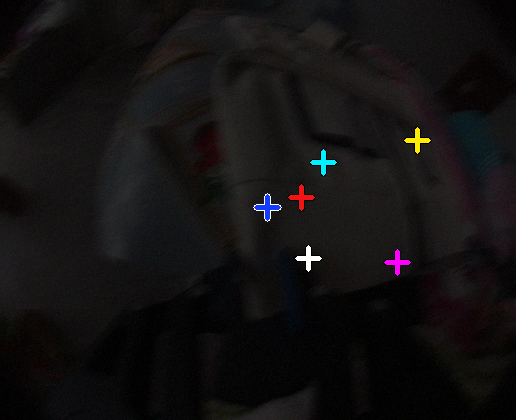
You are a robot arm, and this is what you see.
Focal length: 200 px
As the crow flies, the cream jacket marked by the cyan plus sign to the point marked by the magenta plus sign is 13.2 cm.
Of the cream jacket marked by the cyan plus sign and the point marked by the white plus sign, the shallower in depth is the point marked by the white plus sign.
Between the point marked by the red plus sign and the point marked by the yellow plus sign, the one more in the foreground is the point marked by the red plus sign.
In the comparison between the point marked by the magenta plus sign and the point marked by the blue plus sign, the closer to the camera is the point marked by the blue plus sign.
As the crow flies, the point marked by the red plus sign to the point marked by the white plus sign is 4.5 cm.
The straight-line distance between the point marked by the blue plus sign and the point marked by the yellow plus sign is 42.5 cm.
